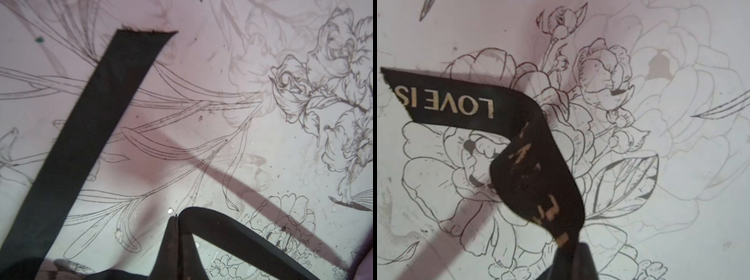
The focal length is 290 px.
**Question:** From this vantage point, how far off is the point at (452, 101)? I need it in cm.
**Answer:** 15.5 cm

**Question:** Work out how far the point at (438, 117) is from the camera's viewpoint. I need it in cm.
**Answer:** 16.0 cm

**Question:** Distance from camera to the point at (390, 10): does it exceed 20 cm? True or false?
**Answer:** False

